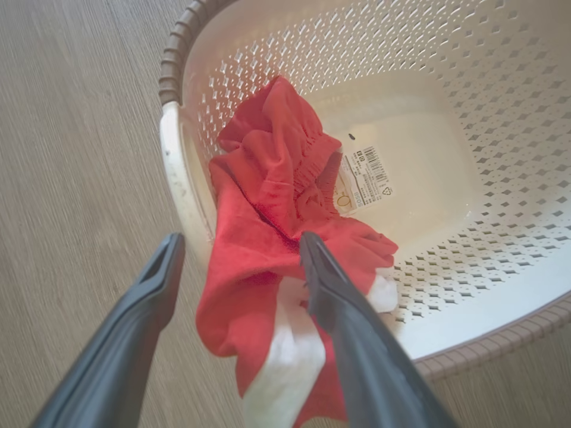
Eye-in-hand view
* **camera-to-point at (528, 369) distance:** 13 inches
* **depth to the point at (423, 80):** 12 inches
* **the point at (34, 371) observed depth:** 10 inches
